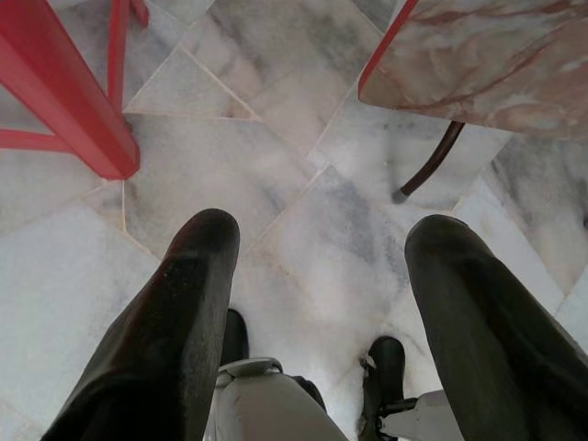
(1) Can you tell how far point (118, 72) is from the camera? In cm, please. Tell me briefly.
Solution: 56.1 centimetres from the camera.
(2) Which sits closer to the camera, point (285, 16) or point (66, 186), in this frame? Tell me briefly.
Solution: Point (66, 186).
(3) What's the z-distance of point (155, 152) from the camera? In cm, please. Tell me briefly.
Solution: Its depth is about 66.3 centimetres.
